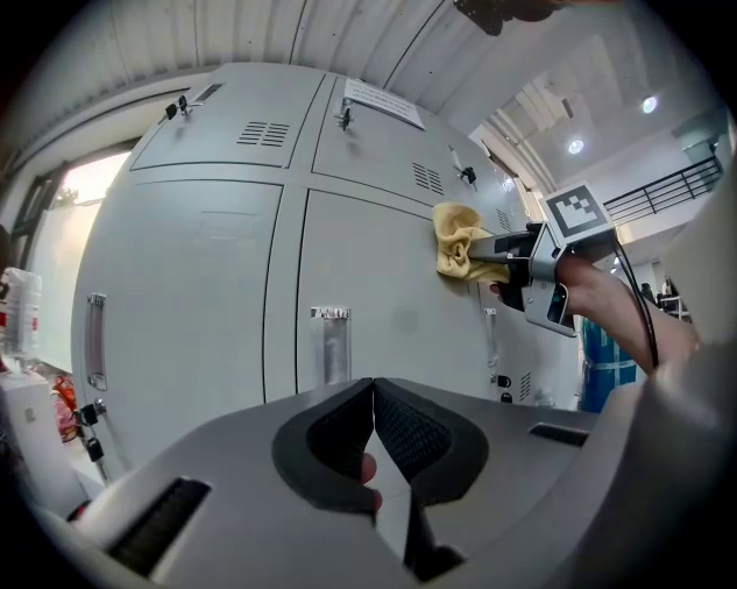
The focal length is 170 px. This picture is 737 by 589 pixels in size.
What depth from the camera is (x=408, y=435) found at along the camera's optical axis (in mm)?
71

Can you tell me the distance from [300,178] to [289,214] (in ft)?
0.192

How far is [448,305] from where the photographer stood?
0.248 meters

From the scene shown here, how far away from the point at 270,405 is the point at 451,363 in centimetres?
23.7

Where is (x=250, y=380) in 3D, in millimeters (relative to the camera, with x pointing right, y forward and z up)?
(-110, 138, -80)

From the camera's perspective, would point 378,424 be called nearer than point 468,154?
Yes

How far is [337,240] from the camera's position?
7.74 inches

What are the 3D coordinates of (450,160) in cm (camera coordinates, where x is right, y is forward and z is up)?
(20.2, 34.9, 33.4)

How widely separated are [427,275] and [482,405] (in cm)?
19.5

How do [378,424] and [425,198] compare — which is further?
[425,198]

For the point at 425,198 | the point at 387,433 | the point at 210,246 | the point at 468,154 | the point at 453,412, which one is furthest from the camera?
the point at 468,154

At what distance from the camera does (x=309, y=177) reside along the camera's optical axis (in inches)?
7.72

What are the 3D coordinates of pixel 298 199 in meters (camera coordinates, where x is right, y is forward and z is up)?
(-0.083, 0.186, 0.113)

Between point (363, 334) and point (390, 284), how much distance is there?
0.069 metres

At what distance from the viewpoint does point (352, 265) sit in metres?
0.198

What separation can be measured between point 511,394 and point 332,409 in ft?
1.414

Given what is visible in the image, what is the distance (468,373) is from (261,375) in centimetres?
28.2

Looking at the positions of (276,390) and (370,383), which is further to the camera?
(276,390)

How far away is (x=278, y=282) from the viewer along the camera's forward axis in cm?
16.4

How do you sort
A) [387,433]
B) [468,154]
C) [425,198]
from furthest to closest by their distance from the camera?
[468,154] > [425,198] > [387,433]

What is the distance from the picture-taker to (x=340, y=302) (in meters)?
0.186

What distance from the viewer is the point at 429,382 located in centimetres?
21.2

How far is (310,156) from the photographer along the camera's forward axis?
202 mm
